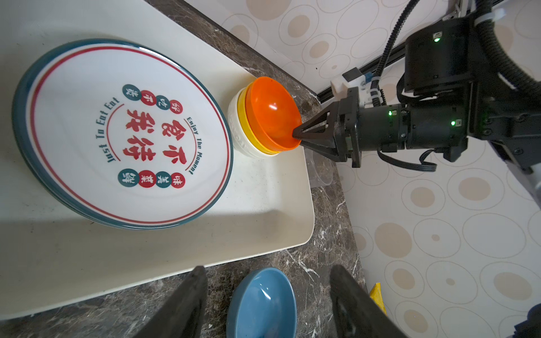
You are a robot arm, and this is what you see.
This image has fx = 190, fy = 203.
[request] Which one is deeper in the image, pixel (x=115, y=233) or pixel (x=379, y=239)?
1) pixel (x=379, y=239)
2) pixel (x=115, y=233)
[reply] 1
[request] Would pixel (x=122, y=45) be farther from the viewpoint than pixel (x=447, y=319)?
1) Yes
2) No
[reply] 2
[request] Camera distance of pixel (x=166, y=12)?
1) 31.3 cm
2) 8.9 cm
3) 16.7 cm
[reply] 1
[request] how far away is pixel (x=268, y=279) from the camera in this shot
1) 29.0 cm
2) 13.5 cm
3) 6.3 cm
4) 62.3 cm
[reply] 1
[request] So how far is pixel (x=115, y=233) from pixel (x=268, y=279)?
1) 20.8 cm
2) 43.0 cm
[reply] 1
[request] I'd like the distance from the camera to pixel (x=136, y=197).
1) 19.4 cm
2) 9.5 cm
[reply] 1
